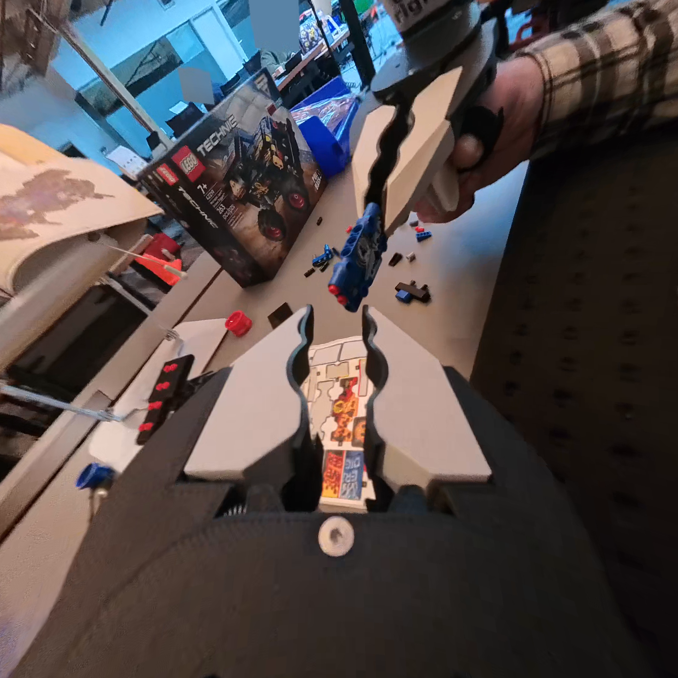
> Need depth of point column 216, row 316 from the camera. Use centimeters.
approximately 45.6 cm
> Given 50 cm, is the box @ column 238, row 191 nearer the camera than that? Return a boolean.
true
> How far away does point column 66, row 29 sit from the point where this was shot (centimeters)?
approximately 426.6 cm
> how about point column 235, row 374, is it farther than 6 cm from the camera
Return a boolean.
true
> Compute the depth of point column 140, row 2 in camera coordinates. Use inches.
approximately 190.7 in
